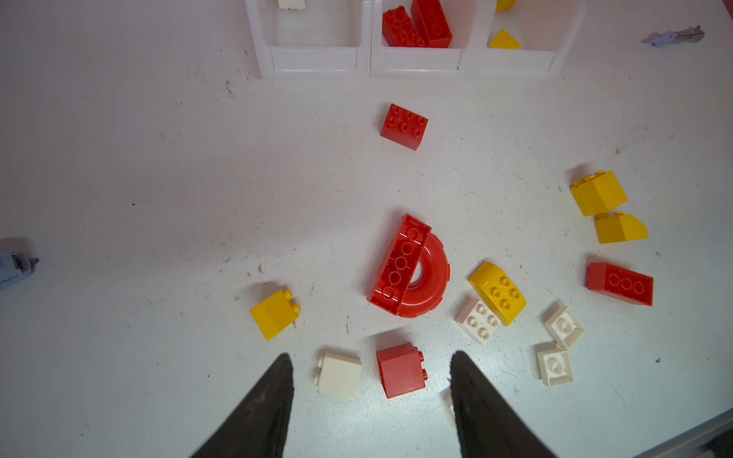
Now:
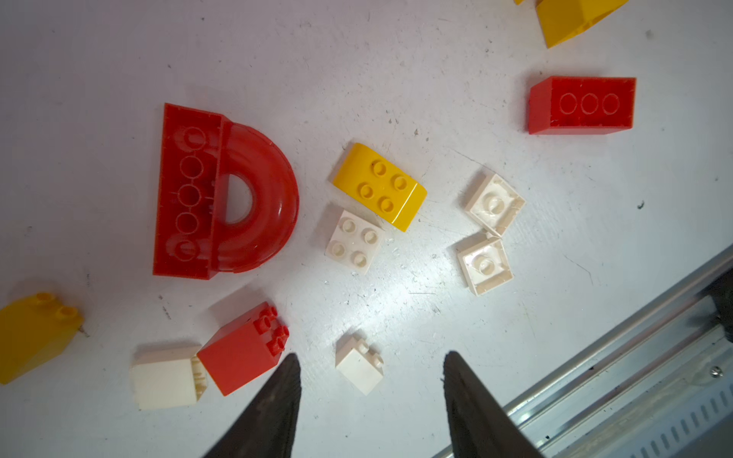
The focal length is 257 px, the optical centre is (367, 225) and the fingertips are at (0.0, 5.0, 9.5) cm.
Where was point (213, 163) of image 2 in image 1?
[419, 250]
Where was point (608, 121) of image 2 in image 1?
[637, 297]
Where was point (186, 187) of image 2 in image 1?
[400, 258]
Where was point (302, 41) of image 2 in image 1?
[468, 200]
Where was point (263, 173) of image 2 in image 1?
[434, 262]
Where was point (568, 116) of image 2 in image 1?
[614, 287]
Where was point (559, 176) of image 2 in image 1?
[603, 321]
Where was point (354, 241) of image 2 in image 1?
[483, 320]
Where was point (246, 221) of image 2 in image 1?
[415, 287]
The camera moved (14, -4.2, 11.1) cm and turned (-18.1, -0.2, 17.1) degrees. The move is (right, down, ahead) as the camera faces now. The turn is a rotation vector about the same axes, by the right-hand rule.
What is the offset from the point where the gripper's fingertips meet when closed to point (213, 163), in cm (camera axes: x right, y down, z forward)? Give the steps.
In image 1: (419, 250)
Lens distortion: small
Corrected for the turn = (419, 250) rotated by (18.1, 0.2, -17.1) degrees = (414, 152)
Parallax in x = 414 - 213 = 201 px
Pixels from centre = 414 - 367 = 47 px
Depth = (focal length * move right - pixels from centre * move ahead) / parallax = (257 * 14 - 47 * 11.1) / 201 = (3598 - 521.7) / 201 = 3076.3 / 201 = 15.3 cm
Right of the camera ~ -9.2 cm
Down from the camera ~ -3.5 cm
Offset = (right, down, depth) - fingertips = (-9.2, -3.5, 15.3) - (0.0, 5.0, 9.5) = (-9.2, -8.5, 5.8) cm
Between the fingers? no
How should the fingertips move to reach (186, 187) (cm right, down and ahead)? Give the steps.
In image 1: (400, 258)
Lens distortion: small
Corrected for the turn = (400, 258) rotated by (18.1, 0.2, -17.1) degrees = (398, 166)
Parallax in x = 398 - 186 = 212 px
Pixels from centre = 398 - 367 = 31 px
Depth = (focal length * move right - pixels from centre * move ahead) / parallax = (257 * 14 - 31 * 11.1) / 212 = (3598 - 344.1) / 212 = 3253.9 / 212 = 15.3 cm
Right of the camera ~ -10.8 cm
Down from the camera ~ -2.1 cm
Offset = (right, down, depth) - fingertips = (-10.8, -2.1, 15.3) - (0.0, 5.0, 9.5) = (-10.8, -7.1, 5.8) cm
Between the fingers? no
